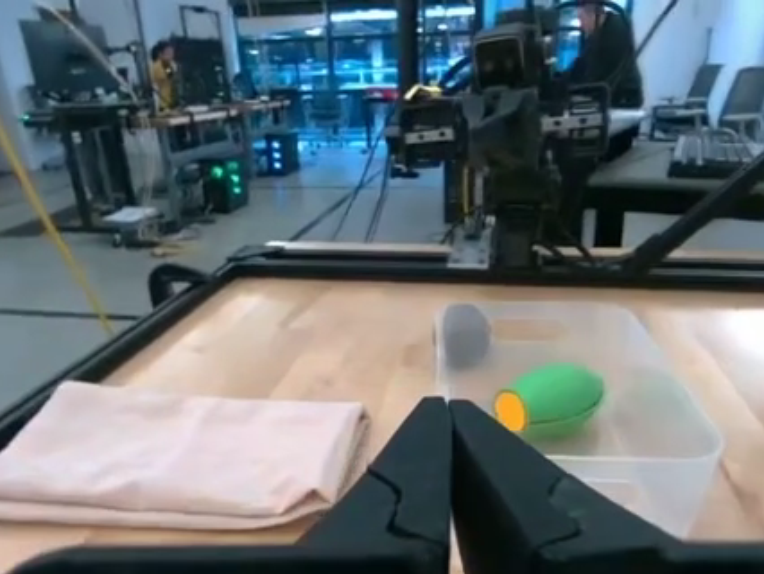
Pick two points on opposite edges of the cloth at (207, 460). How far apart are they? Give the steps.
Real size ≈ 22.2 cm
Endpoints: (6, 449), (350, 468)
Size in pixels = √((350 − 6)² + (468 − 449)²) = 345 px
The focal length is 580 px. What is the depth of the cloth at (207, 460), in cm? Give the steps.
Distance = focal length × real size / size in pixels = 580 × 22.2 / 345 = 37.3 cm
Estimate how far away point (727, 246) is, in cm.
81.9
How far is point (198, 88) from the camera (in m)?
4.204
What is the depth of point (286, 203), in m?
4.734
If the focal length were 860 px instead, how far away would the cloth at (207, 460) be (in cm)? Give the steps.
Distance = focal length × real size / size in pixels = 860 × 22.2 / 345 = 55.3 cm
